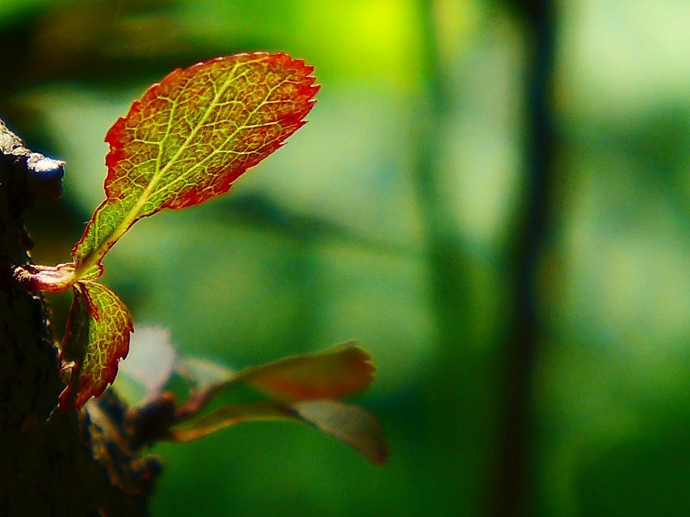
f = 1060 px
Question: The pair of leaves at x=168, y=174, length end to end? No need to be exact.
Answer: Around 3 centimeters.

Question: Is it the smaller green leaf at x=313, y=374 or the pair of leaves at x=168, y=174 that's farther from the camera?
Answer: The smaller green leaf.

